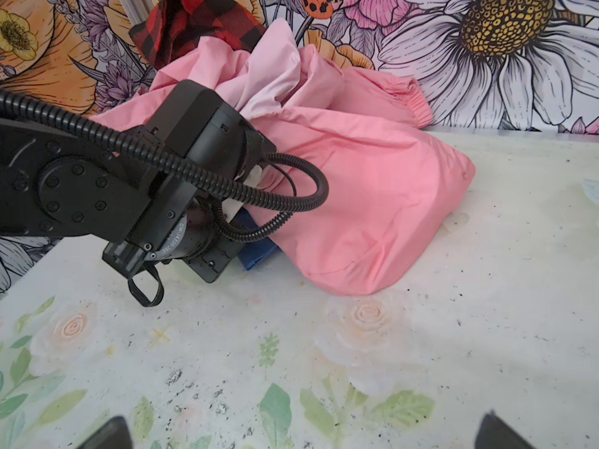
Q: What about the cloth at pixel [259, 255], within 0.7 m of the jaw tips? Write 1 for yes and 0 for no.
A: 1
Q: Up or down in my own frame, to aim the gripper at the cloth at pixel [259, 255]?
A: down
